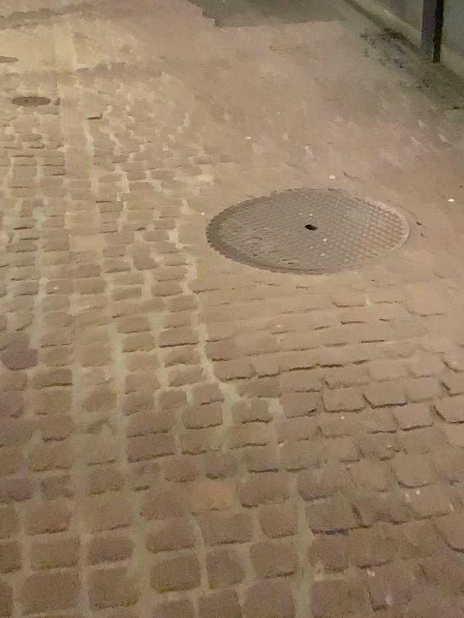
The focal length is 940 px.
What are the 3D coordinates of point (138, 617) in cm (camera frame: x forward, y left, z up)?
(172, 17, -56)

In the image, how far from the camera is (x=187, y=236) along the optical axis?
10.6 ft

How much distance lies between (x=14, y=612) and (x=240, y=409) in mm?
769

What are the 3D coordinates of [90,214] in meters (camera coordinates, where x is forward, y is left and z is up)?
(3.42, 0.52, 0.35)

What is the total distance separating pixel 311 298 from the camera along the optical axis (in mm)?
2801

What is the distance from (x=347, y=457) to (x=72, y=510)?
0.61m

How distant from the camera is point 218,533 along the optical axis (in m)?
1.91

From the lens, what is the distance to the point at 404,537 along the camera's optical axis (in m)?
1.87

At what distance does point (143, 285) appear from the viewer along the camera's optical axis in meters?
2.92

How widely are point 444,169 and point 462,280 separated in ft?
3.23

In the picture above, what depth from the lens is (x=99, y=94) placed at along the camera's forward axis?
15.6 ft

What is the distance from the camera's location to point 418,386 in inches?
92.7

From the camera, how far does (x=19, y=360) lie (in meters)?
2.52

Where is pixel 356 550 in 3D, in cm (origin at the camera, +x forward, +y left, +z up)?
(184, -24, -47)

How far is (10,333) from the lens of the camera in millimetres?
2648
